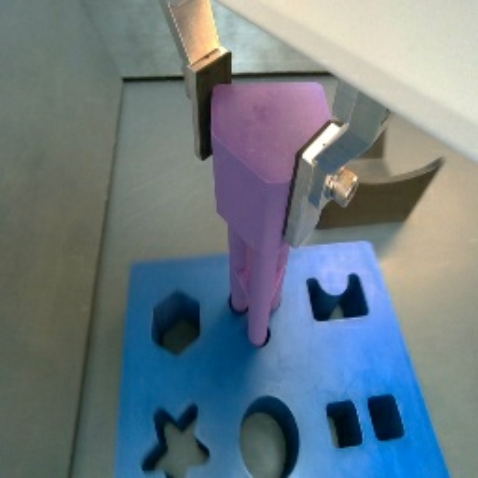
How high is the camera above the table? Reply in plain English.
It's 28.1 cm up.
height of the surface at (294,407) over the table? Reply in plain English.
Its height is 5.1 cm.
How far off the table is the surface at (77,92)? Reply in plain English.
Its height is 5.6 cm.
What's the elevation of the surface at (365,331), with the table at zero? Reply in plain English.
Its height is 5.0 cm.
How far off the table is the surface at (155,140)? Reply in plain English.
Its height is 0.0 cm.
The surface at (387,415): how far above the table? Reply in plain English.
Its height is 3.5 cm.
